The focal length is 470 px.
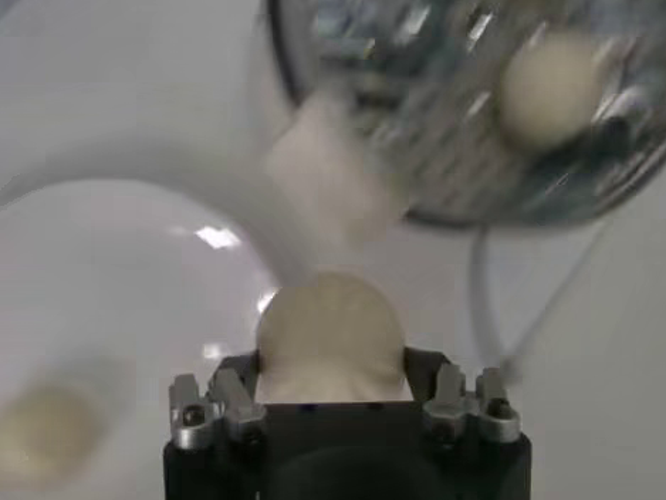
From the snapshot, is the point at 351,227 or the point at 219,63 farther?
the point at 219,63

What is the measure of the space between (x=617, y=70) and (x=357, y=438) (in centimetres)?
35.7

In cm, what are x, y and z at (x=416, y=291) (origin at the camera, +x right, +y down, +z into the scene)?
(9.0, 4.5, 50.8)

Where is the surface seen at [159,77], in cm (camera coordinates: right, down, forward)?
(-15.5, -15.4, 41.7)

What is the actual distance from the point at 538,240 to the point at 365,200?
359mm

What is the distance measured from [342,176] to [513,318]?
14.49 inches

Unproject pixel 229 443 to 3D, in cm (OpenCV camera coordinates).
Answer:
(-3.2, 6.0, 14.4)

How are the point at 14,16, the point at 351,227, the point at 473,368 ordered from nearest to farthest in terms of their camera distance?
the point at 351,227 → the point at 14,16 → the point at 473,368

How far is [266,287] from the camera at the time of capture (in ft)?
1.437

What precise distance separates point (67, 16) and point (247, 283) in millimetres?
274

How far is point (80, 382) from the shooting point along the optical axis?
40.8cm

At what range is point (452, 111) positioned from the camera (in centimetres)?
34.0

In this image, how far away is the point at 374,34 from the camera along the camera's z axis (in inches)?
12.53

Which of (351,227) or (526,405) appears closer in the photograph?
(351,227)

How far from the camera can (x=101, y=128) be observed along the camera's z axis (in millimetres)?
404

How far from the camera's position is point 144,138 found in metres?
0.416

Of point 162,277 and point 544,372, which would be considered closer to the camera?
point 162,277

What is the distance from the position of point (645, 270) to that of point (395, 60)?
0.463 m

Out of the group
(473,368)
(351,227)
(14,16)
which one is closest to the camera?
(351,227)

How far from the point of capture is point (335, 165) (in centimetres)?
26.8

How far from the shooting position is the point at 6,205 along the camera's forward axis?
385 mm

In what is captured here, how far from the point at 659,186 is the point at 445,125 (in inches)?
15.99

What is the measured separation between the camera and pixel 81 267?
1.312ft
